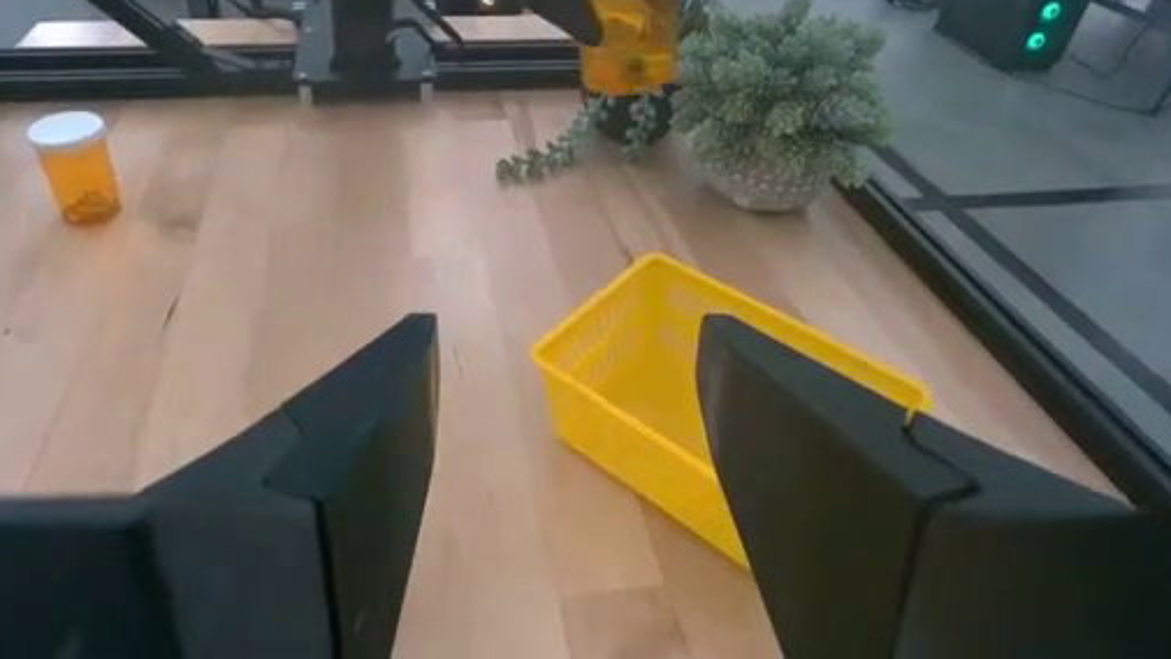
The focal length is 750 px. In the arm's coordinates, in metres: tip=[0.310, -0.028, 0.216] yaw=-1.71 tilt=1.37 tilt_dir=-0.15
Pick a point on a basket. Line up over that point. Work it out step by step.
Basket: pixel (643, 379)
Going straight down, the gripper lands: below the picture
Error right in the picture ~ 0.079 m
Error up in the picture ~ 0.225 m
Picture right, in the arm's axes = (cos(yaw), sin(yaw)) = (cos(-1.71), sin(-1.71)) = (-0.139, -0.990)
Picture up, in the arm's axes = (-sin(yaw), cos(yaw)) = (0.990, -0.139)
Move = error right * picture right + error up * picture up = 0.079 * (-0.139, -0.990) + 0.225 * (0.990, -0.139) = (0.212, -0.109) m
Goal = tip + move = (0.310, -0.028) + (0.212, -0.109) = (0.522, -0.137) m
Length of the move = sqrt(0.212**2 + (-0.109)**2) = 0.238 m
Lined up before moving (within 0.02 m)? 0.238 >= 0.02, so no
